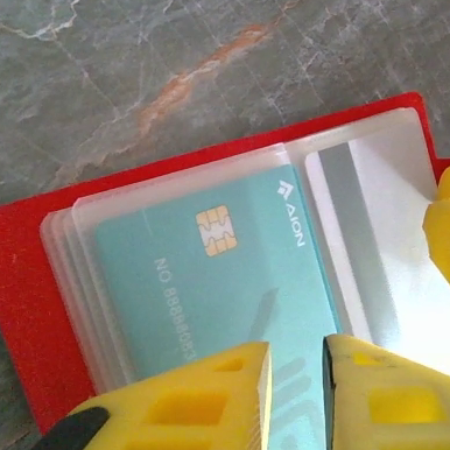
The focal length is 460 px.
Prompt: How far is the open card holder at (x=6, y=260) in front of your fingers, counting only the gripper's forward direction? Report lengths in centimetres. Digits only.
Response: 0.8

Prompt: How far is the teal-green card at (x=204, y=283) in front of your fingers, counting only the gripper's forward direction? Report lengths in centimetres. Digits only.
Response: 1.9

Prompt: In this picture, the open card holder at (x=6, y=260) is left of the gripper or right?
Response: left

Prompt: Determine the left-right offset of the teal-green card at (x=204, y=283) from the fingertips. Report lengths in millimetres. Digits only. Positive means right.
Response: -22

